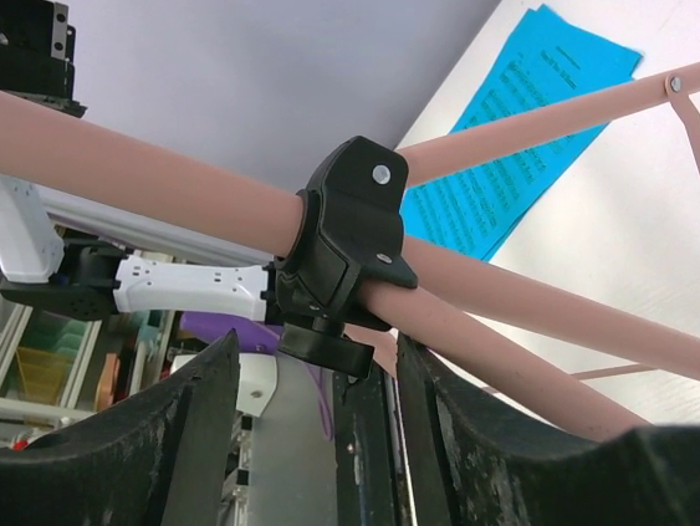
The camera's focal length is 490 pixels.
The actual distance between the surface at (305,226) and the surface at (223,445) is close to 0.063 meters.
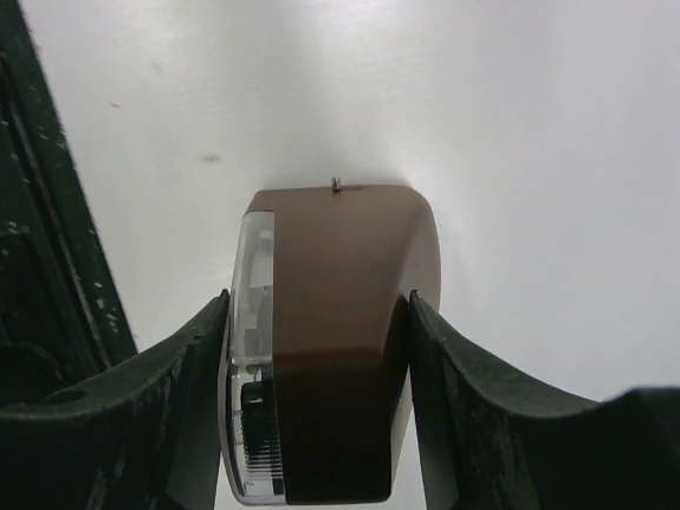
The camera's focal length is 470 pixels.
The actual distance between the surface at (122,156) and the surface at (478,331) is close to 0.267 meters.
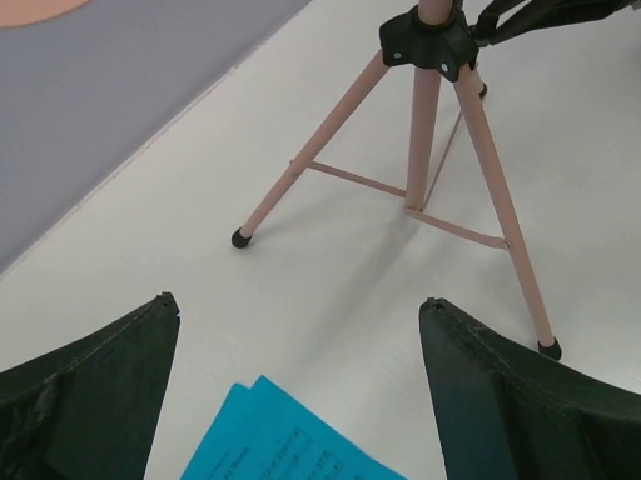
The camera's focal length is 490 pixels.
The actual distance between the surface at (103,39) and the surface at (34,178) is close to 0.175 meters.
